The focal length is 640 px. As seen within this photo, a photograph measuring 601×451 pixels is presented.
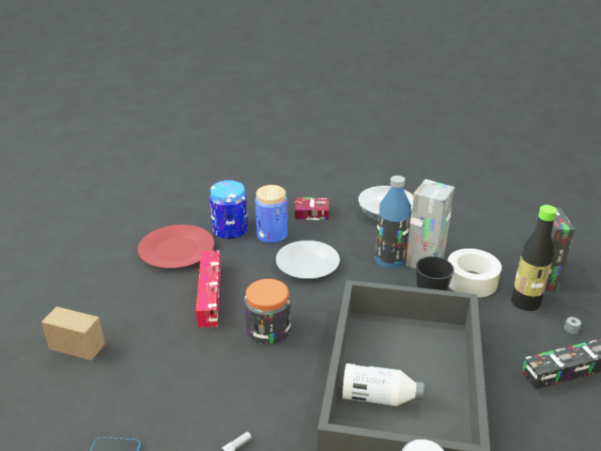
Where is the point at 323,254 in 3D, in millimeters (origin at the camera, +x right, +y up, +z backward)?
(54, -67, -1493)

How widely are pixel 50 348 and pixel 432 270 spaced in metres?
0.789

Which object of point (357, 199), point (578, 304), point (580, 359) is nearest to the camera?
point (580, 359)

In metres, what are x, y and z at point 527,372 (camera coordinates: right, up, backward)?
(0.415, -0.269, -1.173)

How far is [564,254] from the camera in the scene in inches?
52.73

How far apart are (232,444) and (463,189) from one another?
1.024 m

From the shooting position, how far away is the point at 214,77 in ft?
8.197

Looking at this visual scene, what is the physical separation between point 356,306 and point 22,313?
0.694 meters

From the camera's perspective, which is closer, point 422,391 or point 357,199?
point 422,391

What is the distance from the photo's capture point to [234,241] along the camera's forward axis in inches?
61.17

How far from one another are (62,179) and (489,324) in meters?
1.218

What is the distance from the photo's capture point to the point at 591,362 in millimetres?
1164

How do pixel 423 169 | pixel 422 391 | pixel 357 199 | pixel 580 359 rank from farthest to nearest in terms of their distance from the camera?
pixel 423 169
pixel 357 199
pixel 580 359
pixel 422 391

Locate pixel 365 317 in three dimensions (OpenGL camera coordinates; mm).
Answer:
(134, -188, -1317)

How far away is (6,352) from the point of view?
4.049ft

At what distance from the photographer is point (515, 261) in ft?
4.866

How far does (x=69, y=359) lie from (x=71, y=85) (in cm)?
150.7

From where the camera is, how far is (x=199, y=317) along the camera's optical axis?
128.0cm

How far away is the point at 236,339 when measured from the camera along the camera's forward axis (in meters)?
1.265

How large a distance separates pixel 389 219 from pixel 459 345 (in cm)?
30.9

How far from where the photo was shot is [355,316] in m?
1.319

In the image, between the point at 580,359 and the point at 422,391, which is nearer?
the point at 422,391
